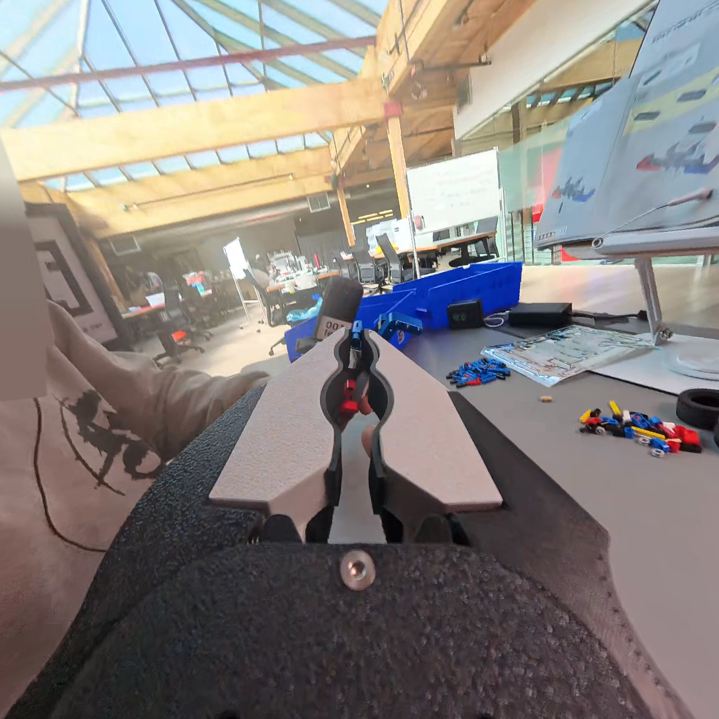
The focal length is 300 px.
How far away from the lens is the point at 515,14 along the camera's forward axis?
3821 millimetres

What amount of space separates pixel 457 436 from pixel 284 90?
604.9cm

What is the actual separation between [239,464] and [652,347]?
0.56 metres

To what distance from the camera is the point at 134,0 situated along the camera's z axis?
4005 millimetres

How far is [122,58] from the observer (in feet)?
13.96

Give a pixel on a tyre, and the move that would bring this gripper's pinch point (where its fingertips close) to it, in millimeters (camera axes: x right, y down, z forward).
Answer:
[698, 406], offset (310, 58, 123)

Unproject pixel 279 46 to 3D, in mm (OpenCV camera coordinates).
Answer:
(-1147, -4506, 4349)

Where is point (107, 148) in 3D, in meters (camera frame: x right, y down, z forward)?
(-3.403, -2.852, 4.076)

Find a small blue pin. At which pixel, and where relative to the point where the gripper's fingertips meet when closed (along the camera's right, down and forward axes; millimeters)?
(355, 337), offset (-2, 5, -19)

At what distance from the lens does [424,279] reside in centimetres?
90.8

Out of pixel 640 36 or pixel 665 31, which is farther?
pixel 640 36

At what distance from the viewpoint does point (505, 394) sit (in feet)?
1.35

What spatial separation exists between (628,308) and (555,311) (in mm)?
2533

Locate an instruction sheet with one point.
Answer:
[560, 350]

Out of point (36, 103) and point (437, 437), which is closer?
point (437, 437)

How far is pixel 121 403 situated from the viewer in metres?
0.35

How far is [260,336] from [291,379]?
15.811 ft

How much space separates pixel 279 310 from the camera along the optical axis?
329.4 centimetres

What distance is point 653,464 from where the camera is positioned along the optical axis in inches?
10.13

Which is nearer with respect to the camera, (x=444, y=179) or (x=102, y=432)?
(x=102, y=432)
